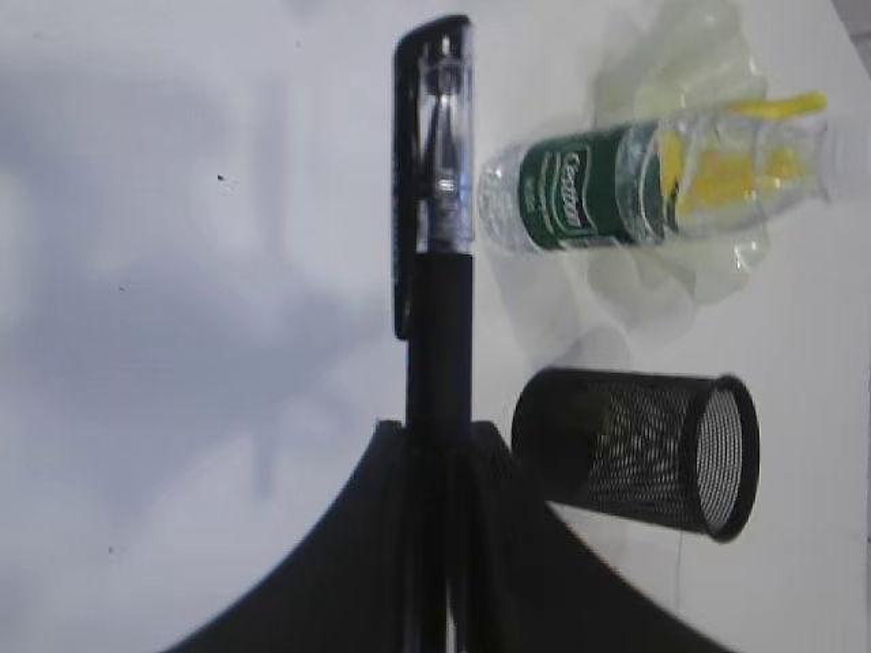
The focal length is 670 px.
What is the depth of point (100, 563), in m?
0.218
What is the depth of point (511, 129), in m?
0.388
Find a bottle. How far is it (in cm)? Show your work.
Location: (685, 176)
Opposite edges: (667, 117), (682, 239)
Apparent size = sqrt((682 - 667)**2 + (239 - 117)**2) = 123 px
True size ~ 5.5 cm
Depth = focal length * true size / apparent size = 670 * 5.5 / 123 = 30.0 cm
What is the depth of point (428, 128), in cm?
10.5
